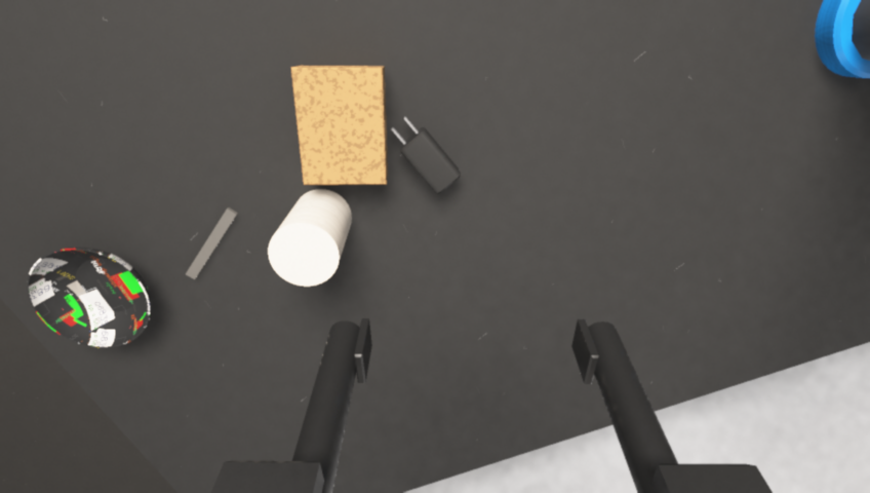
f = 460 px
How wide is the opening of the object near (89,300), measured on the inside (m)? 0.09 m
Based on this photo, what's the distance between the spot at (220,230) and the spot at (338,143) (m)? 0.14 m
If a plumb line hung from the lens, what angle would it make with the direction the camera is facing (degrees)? 24°
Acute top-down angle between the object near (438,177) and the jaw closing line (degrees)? 51°
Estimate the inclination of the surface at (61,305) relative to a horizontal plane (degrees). 49°
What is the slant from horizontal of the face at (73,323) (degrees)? 54°
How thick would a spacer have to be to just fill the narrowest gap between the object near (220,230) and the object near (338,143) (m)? 0.07 m
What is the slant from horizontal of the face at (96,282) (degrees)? 0°
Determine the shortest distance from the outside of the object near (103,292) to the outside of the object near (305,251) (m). 0.13 m
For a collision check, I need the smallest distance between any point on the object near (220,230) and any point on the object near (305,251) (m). 0.05 m
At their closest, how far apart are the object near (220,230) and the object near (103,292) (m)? 0.03 m
